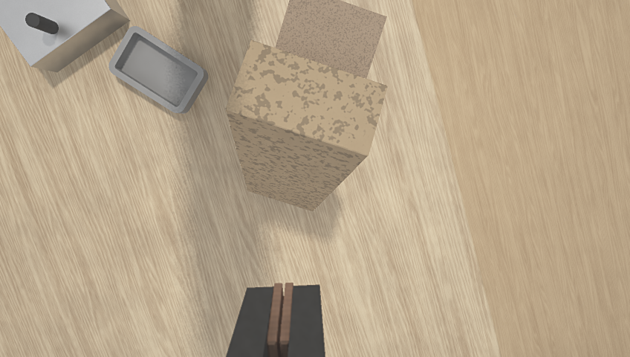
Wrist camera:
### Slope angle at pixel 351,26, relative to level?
0 deg.

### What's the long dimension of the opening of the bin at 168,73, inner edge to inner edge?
73 millimetres.

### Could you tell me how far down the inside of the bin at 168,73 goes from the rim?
13 millimetres.

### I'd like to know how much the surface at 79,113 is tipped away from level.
0 deg.

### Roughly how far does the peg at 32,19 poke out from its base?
27 millimetres.

